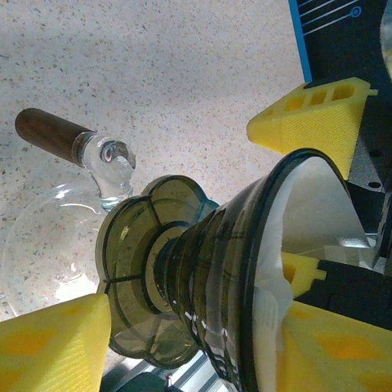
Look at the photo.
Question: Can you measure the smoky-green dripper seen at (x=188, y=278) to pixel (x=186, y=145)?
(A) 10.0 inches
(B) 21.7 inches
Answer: (A) 10.0 inches

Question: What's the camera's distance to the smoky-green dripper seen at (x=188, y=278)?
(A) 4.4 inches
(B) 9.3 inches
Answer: (A) 4.4 inches

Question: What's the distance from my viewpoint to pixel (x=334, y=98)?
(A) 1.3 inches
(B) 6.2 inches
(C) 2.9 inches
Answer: (B) 6.2 inches

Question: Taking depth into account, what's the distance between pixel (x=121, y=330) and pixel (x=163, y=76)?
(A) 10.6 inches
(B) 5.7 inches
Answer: (A) 10.6 inches

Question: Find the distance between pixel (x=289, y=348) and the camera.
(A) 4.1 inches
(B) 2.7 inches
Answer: (B) 2.7 inches

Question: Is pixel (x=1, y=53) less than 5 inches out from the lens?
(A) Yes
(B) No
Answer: (B) No

